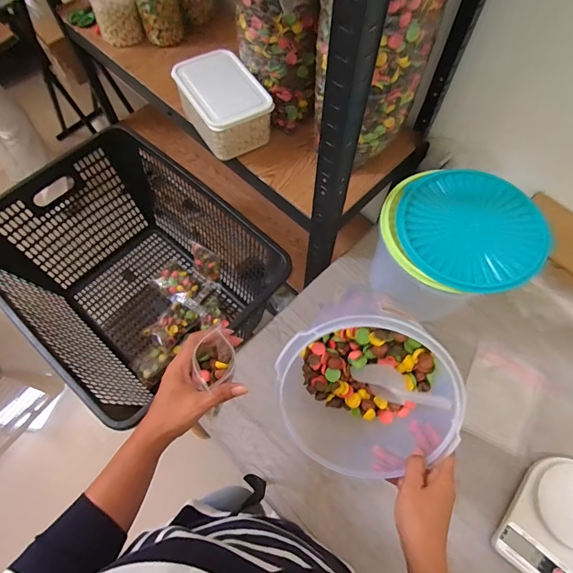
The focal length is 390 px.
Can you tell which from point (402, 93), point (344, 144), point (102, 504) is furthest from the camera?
point (402, 93)

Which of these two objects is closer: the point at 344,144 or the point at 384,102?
the point at 344,144

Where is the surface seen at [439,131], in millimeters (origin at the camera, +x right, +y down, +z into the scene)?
(290, -292, 727)

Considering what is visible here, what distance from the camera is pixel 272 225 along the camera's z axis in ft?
3.574

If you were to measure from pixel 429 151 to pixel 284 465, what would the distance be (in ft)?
2.142

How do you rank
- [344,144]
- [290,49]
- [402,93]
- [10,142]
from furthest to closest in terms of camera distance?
[10,142]
[290,49]
[402,93]
[344,144]

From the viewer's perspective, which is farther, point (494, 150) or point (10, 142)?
point (10, 142)

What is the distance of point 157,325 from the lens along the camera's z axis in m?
0.945

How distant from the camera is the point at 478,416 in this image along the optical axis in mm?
655

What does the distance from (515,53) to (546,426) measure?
60.0 cm

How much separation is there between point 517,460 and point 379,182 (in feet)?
1.728

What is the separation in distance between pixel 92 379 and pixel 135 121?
0.882 metres

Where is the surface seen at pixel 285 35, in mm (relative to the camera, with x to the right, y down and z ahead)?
(-1, -408, 626)

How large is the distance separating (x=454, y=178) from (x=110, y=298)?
87.4 cm

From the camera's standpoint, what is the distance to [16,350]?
4.814 ft

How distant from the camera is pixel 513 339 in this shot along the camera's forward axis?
690 millimetres

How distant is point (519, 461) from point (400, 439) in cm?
20.6

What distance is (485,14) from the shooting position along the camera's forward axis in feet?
1.962

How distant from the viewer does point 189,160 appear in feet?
3.915

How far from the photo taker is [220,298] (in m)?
1.020

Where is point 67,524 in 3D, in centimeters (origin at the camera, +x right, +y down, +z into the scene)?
(-22.6, 24.6, 39.8)

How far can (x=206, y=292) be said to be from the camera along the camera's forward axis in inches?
40.05

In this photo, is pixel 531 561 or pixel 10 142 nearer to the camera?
pixel 531 561
